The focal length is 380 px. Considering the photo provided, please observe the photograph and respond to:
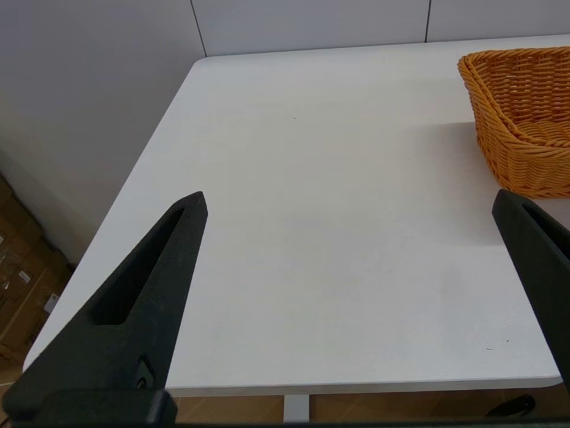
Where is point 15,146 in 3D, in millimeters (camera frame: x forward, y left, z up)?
(910, 590, 148)

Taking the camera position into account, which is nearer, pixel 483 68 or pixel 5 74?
pixel 483 68

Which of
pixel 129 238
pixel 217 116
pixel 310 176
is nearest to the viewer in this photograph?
pixel 129 238

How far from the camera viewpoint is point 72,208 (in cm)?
104.1

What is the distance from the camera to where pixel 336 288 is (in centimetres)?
32.5

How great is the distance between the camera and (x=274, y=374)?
0.279 metres

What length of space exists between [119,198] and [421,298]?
336mm

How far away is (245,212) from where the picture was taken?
40.4 centimetres

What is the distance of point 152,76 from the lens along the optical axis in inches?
29.70

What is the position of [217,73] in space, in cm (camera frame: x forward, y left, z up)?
(65.1, 11.0, 23.2)

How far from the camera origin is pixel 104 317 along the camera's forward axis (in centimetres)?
8.2

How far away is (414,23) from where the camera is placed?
644 mm

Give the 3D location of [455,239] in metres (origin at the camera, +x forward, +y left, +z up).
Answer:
(0.346, -0.161, -0.024)

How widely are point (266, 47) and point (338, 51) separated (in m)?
0.128

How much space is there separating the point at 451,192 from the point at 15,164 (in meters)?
0.973

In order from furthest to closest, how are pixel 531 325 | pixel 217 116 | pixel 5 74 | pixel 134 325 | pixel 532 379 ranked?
1. pixel 5 74
2. pixel 217 116
3. pixel 531 325
4. pixel 532 379
5. pixel 134 325

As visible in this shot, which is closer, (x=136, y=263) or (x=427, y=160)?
(x=136, y=263)

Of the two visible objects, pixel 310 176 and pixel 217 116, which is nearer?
pixel 310 176

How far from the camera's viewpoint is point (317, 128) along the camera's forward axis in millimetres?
503

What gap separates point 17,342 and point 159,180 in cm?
85.8

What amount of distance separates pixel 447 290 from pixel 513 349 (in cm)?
6.5

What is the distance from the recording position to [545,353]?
0.851 ft

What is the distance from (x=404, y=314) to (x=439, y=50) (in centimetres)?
52.6
